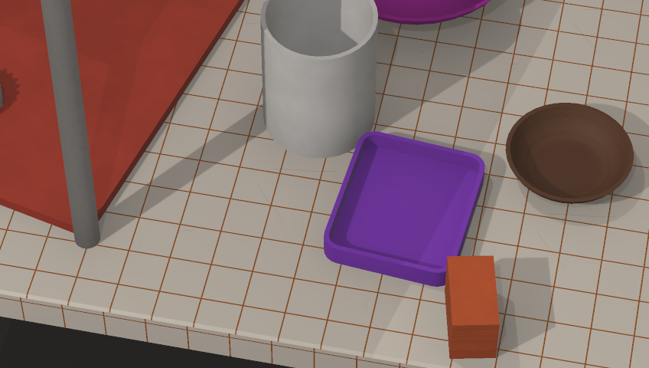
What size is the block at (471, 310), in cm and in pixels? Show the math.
Actual size: about 6.3 cm
Edge pixels: (468, 256), (475, 357)
Size in the image = sqrt((475 - 468)^2 + (357 - 256)^2) = 101 px
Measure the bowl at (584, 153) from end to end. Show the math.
Actual size: about 8.4 cm
Edge pixels: (506, 153), (633, 153)
Size in the image = 633 - 506 = 127 px
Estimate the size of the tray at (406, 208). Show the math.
Actual size: about 8.8 cm
Edge pixels: (339, 192), (470, 224)
Size in the image = sqrt((470 - 339)^2 + (224 - 192)^2) = 135 px
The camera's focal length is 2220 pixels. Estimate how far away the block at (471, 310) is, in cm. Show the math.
Depth = focal length * actual size / size in the image = 2220 * 6.3 / 101 = 138.5 cm
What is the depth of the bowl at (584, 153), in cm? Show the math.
Depth = focal length * actual size / size in the image = 2220 * 8.4 / 127 = 146.8 cm
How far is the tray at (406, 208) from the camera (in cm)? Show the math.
Depth = focal length * actual size / size in the image = 2220 * 8.8 / 135 = 144.7 cm
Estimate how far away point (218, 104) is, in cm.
151.8
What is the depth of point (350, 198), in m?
1.464
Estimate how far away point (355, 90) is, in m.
1.447
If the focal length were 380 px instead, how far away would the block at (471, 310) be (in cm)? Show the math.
Depth = focal length * actual size / size in the image = 380 * 6.3 / 101 = 23.7 cm
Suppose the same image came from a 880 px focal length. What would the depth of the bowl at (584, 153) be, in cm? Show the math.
Depth = focal length * actual size / size in the image = 880 * 8.4 / 127 = 58.2 cm
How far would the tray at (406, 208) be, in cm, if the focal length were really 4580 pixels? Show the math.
Depth = focal length * actual size / size in the image = 4580 * 8.8 / 135 = 298.5 cm
